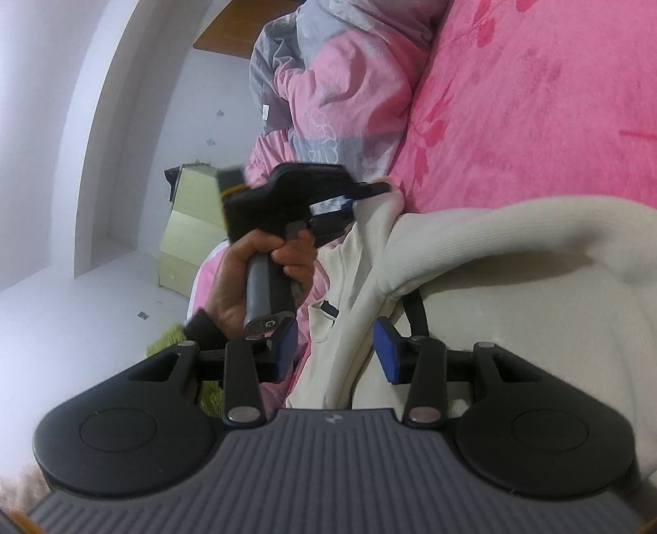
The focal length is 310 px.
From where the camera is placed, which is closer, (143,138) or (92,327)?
(92,327)

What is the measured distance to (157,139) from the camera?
2.360 meters

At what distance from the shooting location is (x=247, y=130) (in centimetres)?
237.4

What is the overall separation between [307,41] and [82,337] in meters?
2.123

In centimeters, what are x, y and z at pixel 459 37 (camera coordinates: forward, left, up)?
(29.2, -15.8, 27.5)

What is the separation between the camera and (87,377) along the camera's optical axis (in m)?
1.259

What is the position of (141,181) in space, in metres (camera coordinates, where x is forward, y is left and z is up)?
(2.485, 1.876, 0.715)

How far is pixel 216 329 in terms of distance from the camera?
23.6 cm

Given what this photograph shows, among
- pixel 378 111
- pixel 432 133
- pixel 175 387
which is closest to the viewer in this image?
pixel 175 387

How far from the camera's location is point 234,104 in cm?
229.6

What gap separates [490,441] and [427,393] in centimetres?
2.3

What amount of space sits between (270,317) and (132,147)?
3079 millimetres

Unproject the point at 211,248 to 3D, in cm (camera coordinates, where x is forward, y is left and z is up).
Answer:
(224.0, 95.4, 5.7)

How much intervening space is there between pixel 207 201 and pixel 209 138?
0.671 m

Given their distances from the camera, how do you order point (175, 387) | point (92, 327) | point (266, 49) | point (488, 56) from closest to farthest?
point (175, 387), point (488, 56), point (266, 49), point (92, 327)

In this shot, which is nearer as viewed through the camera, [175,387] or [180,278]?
[175,387]

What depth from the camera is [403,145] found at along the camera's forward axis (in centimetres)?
42.3

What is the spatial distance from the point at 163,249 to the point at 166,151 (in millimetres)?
935

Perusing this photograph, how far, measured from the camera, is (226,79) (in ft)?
7.242

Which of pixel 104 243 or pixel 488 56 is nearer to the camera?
pixel 488 56

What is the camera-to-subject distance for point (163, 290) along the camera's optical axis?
2.379 m

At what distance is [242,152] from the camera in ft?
7.983

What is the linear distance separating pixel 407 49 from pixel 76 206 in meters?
2.401
